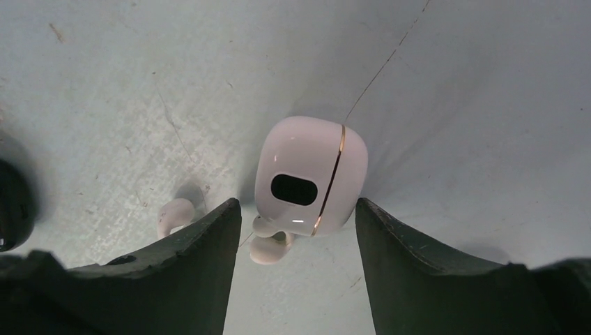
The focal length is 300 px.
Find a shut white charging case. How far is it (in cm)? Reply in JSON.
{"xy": [310, 174], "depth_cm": 11.9}
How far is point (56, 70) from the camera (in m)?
0.128
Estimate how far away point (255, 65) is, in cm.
12.4
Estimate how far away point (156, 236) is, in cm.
16.7
